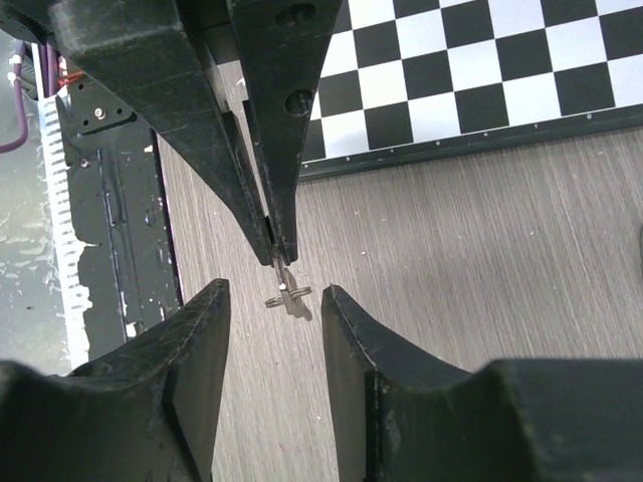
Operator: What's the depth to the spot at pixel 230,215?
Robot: I'd estimate 39.7 cm.
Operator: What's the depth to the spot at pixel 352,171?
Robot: I'd estimate 36.1 cm.
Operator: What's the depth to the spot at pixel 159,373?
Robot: I'd estimate 7.1 cm.
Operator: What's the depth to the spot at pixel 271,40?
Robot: I'd estimate 8.9 cm.
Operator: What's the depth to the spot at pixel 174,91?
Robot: I'd estimate 9.4 cm.
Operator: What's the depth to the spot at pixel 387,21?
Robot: I'd estimate 36.4 cm.
